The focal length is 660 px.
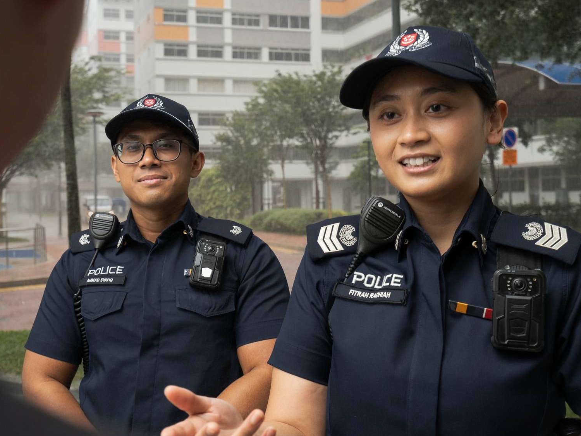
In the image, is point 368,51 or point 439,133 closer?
point 439,133

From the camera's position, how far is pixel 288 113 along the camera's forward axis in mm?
8087

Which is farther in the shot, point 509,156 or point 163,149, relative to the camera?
point 509,156

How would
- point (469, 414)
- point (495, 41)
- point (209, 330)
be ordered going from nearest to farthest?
point (469, 414) < point (209, 330) < point (495, 41)

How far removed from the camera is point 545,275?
4.80ft

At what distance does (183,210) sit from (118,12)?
5622 mm

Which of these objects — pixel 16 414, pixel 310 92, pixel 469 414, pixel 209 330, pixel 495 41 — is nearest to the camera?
pixel 16 414

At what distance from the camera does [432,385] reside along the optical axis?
57.2 inches

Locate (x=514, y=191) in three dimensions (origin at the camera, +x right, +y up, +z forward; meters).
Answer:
(3.04, 0.36, 9.07)

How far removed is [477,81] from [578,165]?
304 inches

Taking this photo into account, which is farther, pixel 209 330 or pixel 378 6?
pixel 378 6

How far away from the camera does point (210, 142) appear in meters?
7.71

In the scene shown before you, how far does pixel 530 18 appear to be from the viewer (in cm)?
648

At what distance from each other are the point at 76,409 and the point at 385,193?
20.7 ft

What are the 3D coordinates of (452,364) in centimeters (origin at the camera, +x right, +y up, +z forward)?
(36, -32, 147)

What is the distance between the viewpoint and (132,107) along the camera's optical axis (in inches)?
102

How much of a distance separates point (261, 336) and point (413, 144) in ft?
3.52

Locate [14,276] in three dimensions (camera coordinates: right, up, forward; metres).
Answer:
(-3.37, -0.72, 8.07)

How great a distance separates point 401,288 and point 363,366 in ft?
0.67

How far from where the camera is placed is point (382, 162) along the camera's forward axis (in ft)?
5.52

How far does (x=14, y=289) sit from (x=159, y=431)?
649cm

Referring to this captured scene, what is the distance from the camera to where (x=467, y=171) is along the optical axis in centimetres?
161

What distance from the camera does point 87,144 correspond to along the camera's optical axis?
7821 mm
